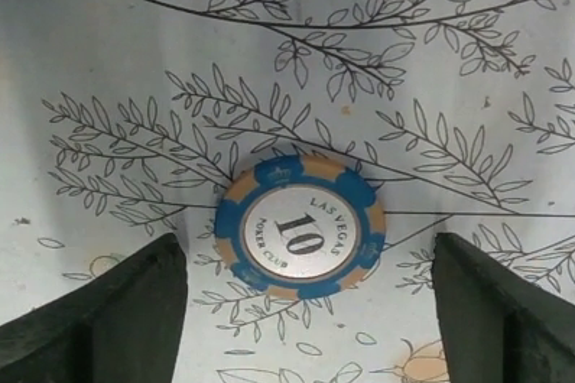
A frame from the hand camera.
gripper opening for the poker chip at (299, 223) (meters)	0.040
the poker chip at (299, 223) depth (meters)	0.145
